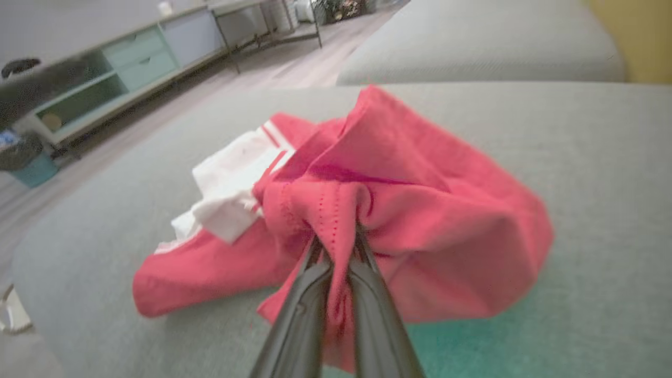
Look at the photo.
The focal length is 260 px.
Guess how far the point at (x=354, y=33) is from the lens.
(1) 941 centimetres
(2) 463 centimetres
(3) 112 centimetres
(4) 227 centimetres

(4)

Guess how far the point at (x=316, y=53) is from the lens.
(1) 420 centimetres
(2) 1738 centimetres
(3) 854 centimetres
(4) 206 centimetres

(4)

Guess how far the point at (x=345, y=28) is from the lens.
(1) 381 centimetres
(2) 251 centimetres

(2)

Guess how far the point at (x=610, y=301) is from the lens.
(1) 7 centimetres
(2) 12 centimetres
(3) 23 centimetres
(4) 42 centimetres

(2)

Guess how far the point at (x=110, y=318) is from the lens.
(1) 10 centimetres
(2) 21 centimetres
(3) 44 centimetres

(2)

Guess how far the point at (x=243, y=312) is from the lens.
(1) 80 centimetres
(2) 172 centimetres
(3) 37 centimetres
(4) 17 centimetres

(4)

